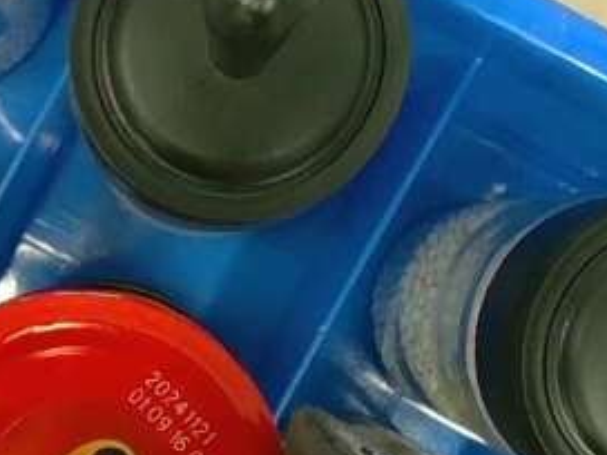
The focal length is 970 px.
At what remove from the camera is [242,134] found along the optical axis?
176 millimetres

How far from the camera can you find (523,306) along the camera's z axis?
19.1 centimetres

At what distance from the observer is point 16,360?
0.142 meters

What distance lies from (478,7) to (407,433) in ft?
0.437

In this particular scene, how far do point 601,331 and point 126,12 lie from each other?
0.338 ft

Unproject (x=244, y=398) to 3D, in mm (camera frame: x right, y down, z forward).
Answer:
(-9, 26, 149)

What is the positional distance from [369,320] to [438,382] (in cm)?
6.2

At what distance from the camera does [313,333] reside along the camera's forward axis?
0.776 ft

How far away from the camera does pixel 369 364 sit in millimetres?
293

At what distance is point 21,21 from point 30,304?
0.400 ft

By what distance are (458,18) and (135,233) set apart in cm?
11.2

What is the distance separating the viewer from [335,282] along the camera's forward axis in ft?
0.797

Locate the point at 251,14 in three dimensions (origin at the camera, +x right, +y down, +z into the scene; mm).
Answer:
(-8, -30, 139)

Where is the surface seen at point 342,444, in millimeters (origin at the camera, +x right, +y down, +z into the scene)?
(5, 28, 126)

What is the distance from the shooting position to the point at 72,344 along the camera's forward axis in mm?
144

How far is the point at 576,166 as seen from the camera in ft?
0.913

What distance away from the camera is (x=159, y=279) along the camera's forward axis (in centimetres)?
28.3
